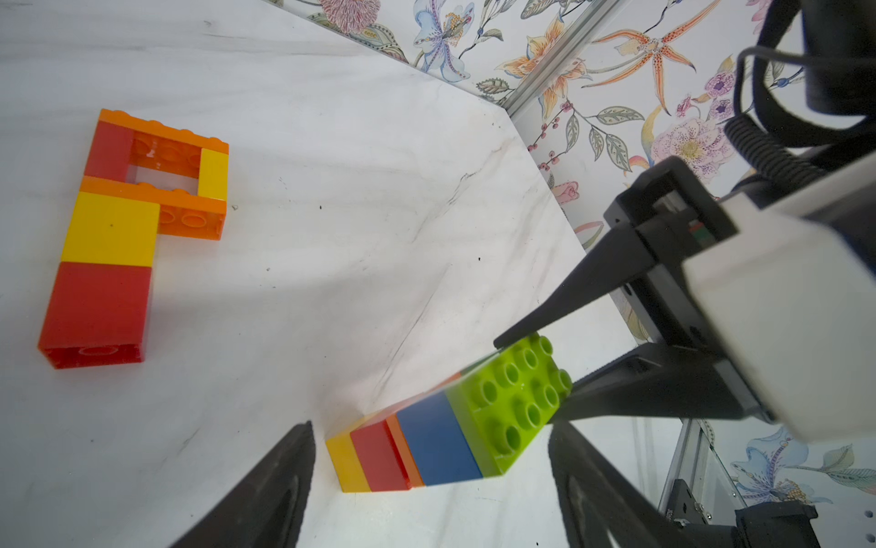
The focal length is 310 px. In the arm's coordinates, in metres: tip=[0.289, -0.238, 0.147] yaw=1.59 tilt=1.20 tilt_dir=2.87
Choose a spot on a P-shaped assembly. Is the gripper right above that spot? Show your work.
P-shaped assembly: pixel (113, 228)
Spot straight below the gripper: (297, 474)
Error right in the image ≈ -0.128 m
Error up in the image ≈ 0.092 m
Image right, in the arm's axes = (cos(yaw), sin(yaw)) = (cos(1.59), sin(1.59)) = (-0.019, 1.000)
Image up, in the arm's axes = (-sin(yaw), cos(yaw)) = (-1.000, -0.019)
Move = error right × image right + error up × image up = -0.128 × (-0.019, 1.000) + 0.092 × (-1.000, -0.019) = (-0.090, -0.130) m
Target = tip + move = (0.289, -0.238) + (-0.090, -0.130) = (0.199, -0.368) m
Length of the move = √((-0.090)² + (-0.130)²) = 0.158 m
Lined up (within 0.02 m)? 0.158 ≥ 0.02, so no
